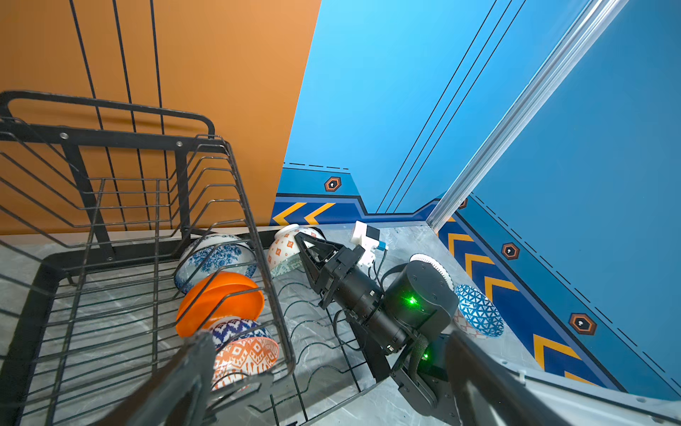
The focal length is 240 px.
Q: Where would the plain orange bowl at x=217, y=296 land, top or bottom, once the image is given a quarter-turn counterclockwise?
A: bottom
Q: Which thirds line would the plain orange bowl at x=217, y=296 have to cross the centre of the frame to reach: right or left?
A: right
